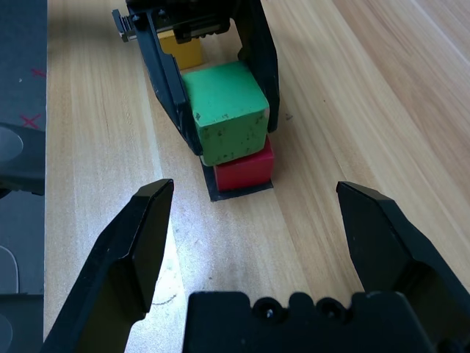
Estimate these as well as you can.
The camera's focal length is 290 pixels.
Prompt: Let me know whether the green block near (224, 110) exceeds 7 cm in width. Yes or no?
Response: No.

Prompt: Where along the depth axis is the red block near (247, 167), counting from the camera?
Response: 0.202 m.

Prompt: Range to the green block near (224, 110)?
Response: 0.162 m.

